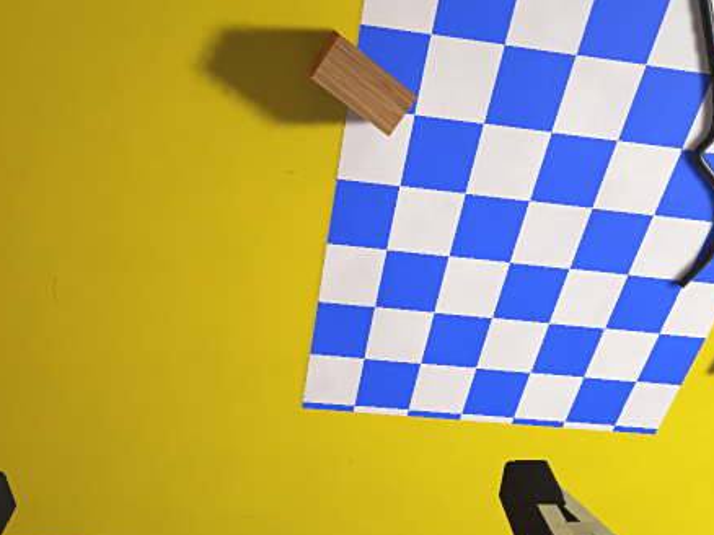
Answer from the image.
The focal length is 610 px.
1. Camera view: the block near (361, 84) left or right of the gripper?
right
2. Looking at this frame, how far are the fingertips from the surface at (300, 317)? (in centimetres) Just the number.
37
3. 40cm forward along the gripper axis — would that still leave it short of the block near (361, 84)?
no
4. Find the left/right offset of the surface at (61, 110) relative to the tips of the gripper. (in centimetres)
left 14
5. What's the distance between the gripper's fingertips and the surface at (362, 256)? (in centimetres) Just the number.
35
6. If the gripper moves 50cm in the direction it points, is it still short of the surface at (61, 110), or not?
no
